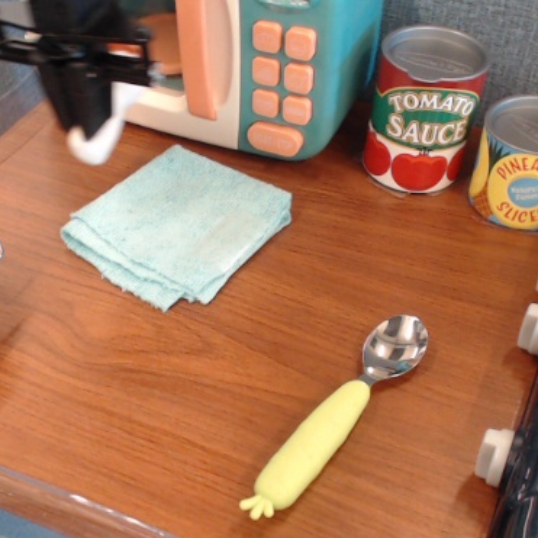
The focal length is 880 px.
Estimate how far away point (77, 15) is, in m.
0.443
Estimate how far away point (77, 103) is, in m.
0.500
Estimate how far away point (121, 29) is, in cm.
45.4
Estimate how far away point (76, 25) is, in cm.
44.7
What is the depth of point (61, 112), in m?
0.493
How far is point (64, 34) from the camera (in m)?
0.454
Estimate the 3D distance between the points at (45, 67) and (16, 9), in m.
0.038
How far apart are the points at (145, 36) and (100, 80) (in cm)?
3.5
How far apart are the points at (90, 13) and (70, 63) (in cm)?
3.3
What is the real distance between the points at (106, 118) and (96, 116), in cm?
0.6
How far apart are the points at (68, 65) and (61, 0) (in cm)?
4.4
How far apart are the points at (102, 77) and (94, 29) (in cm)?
2.4
